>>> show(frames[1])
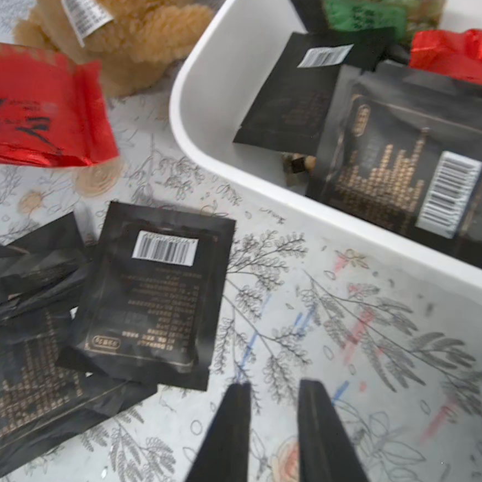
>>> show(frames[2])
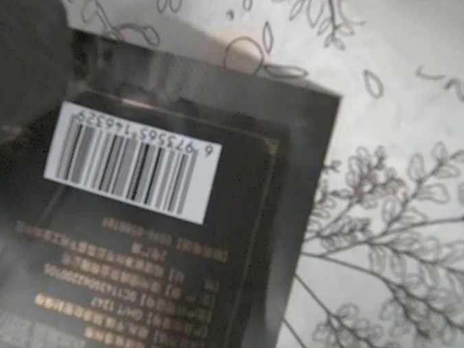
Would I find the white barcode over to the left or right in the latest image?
left

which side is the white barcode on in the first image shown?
right

